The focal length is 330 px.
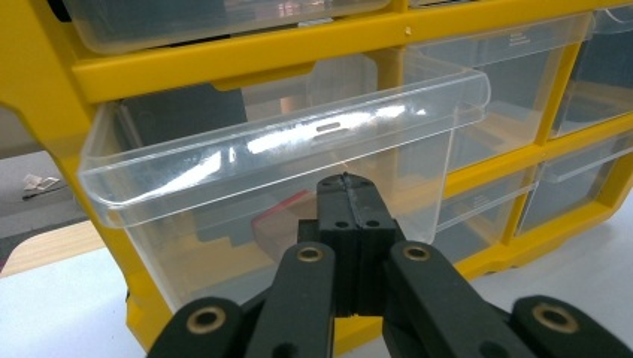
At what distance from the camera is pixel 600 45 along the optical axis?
0.19 meters

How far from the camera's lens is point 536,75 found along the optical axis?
7.41 inches

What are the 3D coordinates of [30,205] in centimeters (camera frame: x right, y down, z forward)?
(-135.2, 12.1, 152.1)

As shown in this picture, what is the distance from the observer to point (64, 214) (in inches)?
57.22

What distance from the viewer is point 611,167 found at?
288 mm

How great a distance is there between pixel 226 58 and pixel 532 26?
150 mm

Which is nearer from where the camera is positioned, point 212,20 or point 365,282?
point 365,282

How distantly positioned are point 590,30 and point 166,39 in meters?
0.21

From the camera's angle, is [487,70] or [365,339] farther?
[365,339]

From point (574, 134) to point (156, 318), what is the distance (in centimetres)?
28.9

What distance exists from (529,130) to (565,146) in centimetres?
4.1

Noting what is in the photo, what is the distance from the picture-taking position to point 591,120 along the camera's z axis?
0.765ft

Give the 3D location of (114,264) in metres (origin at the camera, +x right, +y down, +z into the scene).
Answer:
(-0.203, 0.086, 0.323)

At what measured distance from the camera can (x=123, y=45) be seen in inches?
4.04

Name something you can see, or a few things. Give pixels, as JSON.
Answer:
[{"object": "drawer", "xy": [284, 172]}]

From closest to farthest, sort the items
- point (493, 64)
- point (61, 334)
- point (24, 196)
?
point (493, 64) < point (61, 334) < point (24, 196)

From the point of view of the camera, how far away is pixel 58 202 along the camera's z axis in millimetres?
1525

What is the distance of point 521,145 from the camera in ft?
0.71
